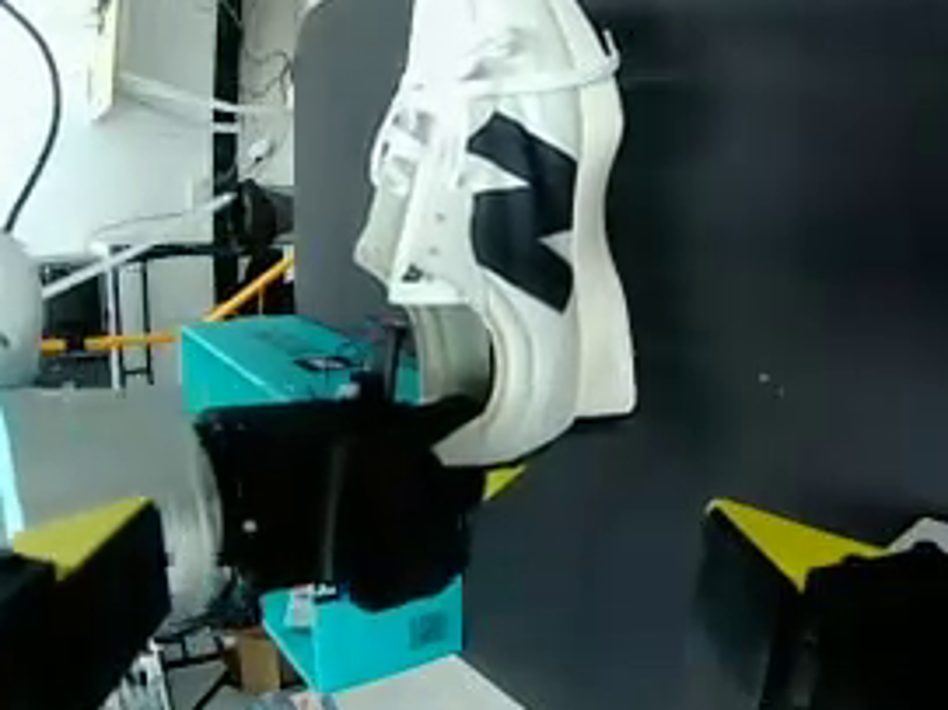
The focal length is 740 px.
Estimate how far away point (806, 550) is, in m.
0.080
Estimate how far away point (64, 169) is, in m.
2.963
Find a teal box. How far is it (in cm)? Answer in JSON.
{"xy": [285, 358], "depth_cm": 71.9}
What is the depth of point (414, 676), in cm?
229.7
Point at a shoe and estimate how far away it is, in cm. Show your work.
Location: (501, 131)
Edges: (373, 201), (603, 189)
Apparent span = √((603 − 373)² + (201 − 189)²) = 230 px
Real span ≈ 12.0 cm
Depth = focal length × real span ÷ apparent span = 740 × 12.0 ÷ 230 = 38.6 cm
